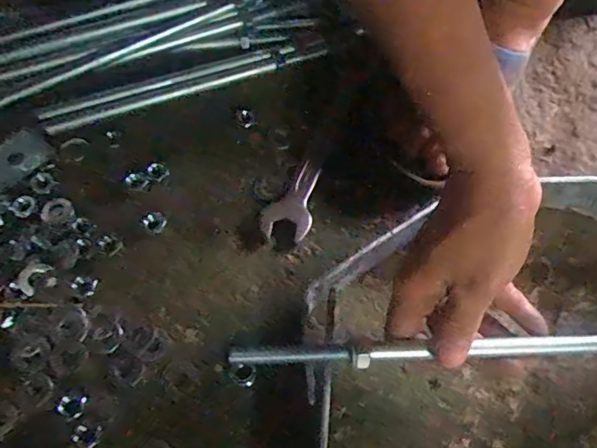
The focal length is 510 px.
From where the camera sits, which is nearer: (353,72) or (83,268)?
(83,268)

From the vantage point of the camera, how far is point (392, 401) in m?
0.366

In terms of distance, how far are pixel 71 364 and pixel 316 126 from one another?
276 millimetres

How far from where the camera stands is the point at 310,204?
438mm

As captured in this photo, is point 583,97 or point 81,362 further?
point 583,97

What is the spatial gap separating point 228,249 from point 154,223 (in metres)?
0.064

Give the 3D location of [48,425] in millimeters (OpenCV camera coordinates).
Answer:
(-165, 134, 356)

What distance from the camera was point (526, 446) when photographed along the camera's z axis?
35.4 centimetres

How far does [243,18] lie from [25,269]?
0.295m

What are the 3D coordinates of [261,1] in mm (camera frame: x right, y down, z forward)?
(-35, -217, 504)

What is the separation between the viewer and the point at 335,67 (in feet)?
1.607

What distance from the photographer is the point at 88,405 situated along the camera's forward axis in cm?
36.6

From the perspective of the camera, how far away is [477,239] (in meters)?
0.281

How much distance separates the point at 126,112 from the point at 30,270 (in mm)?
160

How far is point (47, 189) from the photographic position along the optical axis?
44.2 centimetres

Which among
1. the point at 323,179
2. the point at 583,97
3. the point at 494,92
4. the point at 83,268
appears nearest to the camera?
the point at 494,92

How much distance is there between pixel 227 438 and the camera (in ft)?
1.179

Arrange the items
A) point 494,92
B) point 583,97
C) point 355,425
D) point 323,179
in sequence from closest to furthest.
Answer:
point 494,92 < point 355,425 < point 323,179 < point 583,97

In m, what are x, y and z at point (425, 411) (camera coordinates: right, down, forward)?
(0.091, 0.133, 0.361)

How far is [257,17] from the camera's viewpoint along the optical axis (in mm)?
505

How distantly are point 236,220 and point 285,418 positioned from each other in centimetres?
16.4

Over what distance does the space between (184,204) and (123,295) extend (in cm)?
8.7

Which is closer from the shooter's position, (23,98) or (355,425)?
(355,425)
